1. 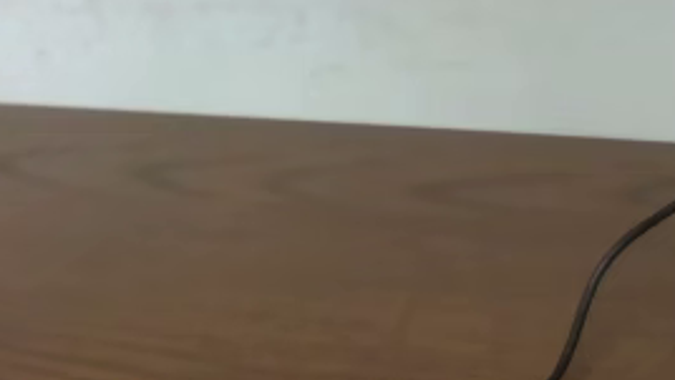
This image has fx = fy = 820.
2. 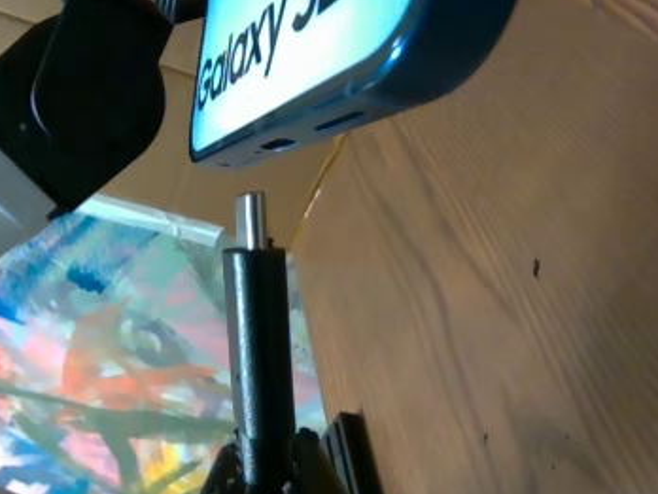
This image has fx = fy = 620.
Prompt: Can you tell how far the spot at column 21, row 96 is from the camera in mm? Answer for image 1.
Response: 736 mm

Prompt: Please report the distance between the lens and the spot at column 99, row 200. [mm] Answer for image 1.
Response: 567 mm

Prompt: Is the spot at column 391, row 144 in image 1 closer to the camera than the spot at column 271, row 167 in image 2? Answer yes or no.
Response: Yes

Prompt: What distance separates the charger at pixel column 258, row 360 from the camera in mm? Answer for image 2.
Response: 90 mm

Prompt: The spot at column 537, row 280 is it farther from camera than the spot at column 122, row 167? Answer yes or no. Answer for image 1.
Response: No

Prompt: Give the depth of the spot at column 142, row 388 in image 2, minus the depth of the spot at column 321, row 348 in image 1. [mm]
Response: 668 mm

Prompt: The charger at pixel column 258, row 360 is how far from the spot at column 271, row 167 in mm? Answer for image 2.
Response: 749 mm

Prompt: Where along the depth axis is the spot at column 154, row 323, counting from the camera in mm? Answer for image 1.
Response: 433 mm

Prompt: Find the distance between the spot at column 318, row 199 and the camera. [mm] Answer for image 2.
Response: 857 mm

